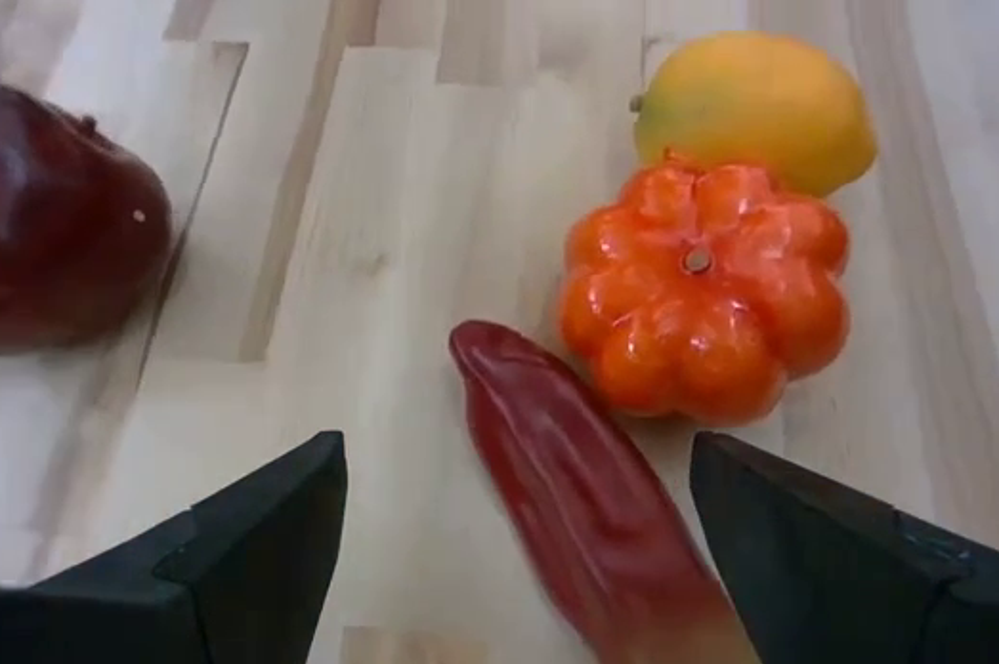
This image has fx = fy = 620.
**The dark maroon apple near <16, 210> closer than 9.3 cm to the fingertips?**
no

